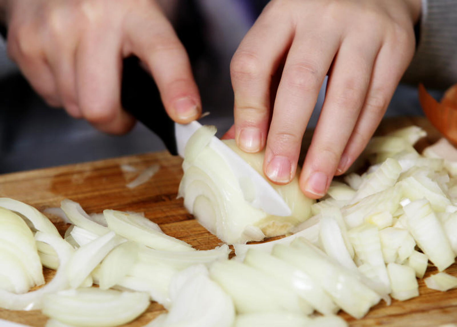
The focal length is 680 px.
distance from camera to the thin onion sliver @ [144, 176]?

404 mm

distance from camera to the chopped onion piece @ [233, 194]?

328 mm

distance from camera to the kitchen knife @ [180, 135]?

372 mm

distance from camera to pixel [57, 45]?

406 mm

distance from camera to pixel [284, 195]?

327 mm

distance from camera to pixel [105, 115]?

405 mm

